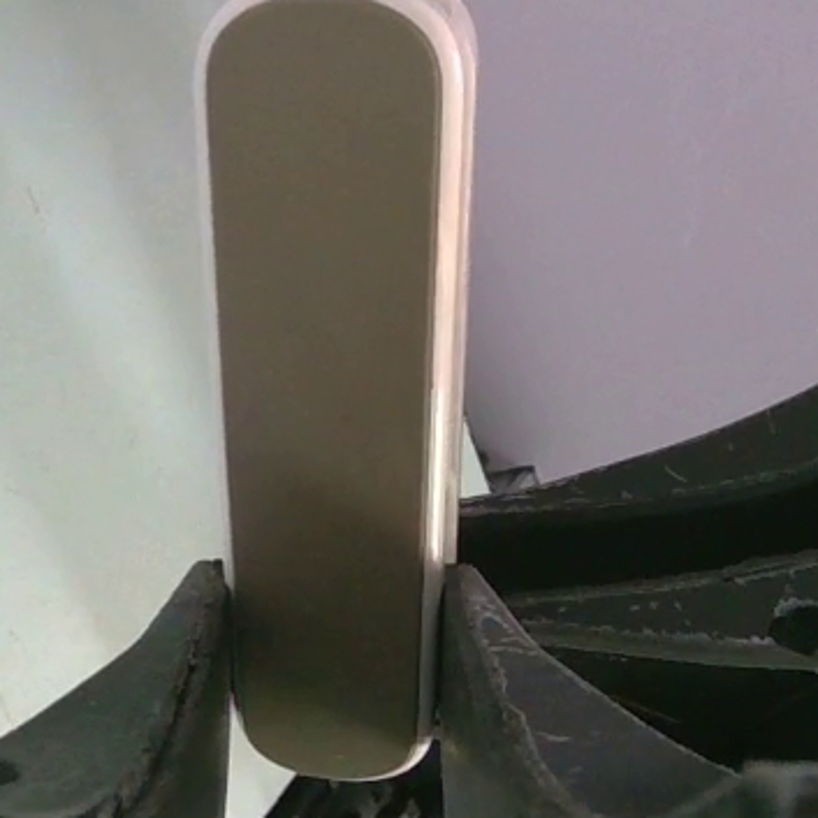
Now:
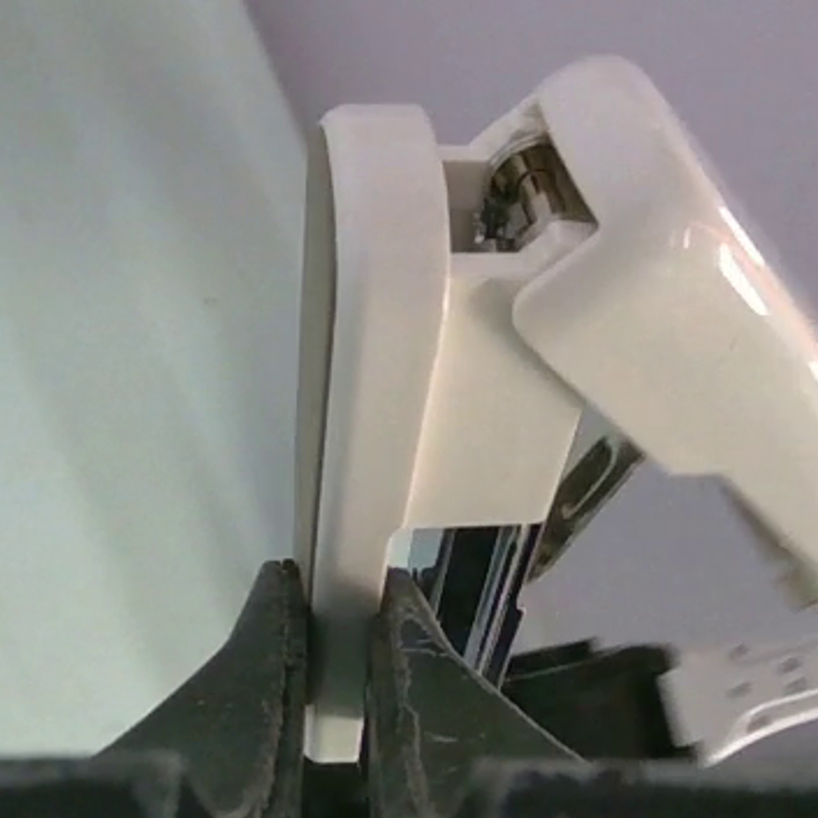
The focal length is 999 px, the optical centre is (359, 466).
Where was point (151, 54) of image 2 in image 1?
[189, 9]
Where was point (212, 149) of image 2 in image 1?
hidden
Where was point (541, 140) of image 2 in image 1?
moved
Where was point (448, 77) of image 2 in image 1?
[516, 32]
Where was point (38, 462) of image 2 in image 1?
[37, 485]
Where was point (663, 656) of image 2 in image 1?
hidden
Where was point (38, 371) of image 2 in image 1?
[42, 384]
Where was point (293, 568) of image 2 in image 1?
on the gripper
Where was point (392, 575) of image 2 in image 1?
moved
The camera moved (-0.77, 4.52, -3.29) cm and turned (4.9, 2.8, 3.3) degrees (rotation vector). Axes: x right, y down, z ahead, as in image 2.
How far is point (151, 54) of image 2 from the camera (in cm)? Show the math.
Same point in image 1: (189, 9)
Lens distortion: small
Without the rotation = (189, 9) rotated by (-4.9, -2.8, -3.3) degrees = (122, 116)
Parallax in y = 116 - 54 = 62 px
Pixels from centre = 116 - 466 = -350 px
Depth = (focal length * move down - pixels from centre * move ahead) / parallax = (999 * 4.52 - (-350) * (-3.29)) / 62 = (4515.48 - 1151.5) / 62 = 3363.98 / 62 = 54.3 cm
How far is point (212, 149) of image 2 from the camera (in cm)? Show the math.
Same point in image 1: hidden, so can't triangulate
Depth: about 57.8 cm
